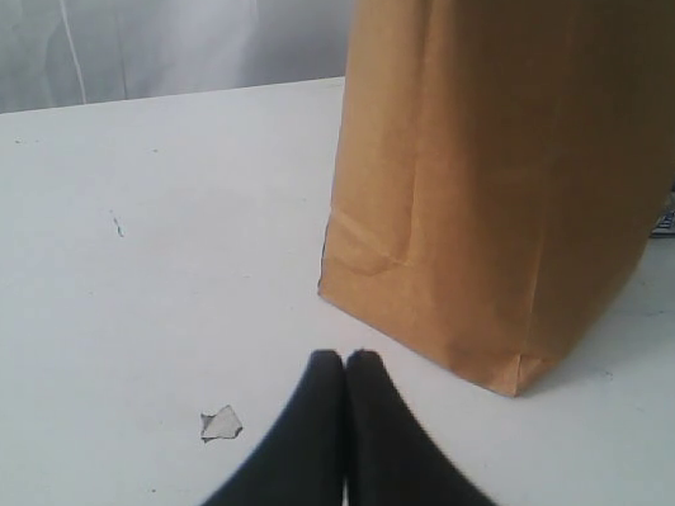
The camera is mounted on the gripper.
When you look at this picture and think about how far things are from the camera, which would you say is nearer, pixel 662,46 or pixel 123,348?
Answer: pixel 662,46
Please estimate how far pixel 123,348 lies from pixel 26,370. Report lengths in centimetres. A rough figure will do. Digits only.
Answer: 5
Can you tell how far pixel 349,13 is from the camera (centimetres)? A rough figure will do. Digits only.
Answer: 77
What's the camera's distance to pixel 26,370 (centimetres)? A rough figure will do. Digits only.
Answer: 34
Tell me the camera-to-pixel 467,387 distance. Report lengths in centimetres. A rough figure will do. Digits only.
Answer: 35
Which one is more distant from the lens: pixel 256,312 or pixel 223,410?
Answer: pixel 256,312
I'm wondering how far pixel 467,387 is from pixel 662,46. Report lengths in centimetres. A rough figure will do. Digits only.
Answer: 19
